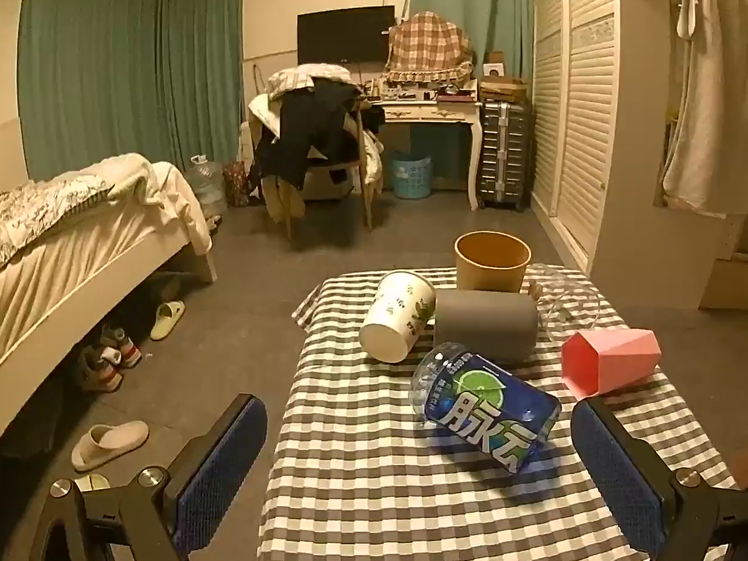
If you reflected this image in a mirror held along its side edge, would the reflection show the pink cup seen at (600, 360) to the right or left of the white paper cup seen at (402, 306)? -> left
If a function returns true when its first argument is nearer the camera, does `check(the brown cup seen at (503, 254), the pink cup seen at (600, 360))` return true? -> no
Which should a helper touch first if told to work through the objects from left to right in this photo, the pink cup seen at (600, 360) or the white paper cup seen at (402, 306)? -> the white paper cup
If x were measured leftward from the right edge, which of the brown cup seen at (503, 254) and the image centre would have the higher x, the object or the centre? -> the centre
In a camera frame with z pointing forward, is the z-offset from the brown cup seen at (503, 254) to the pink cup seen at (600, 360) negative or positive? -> negative
